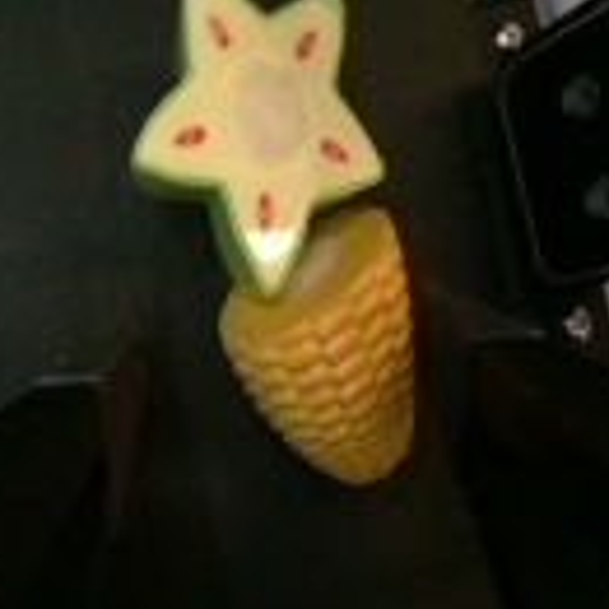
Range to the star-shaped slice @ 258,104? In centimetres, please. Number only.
14.3
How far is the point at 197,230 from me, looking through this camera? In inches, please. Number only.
6.6
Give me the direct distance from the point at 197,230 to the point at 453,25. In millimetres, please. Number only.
81
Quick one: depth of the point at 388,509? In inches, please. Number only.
6.9
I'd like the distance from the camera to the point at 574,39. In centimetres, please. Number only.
16.6
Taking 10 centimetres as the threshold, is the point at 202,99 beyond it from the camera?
Yep.
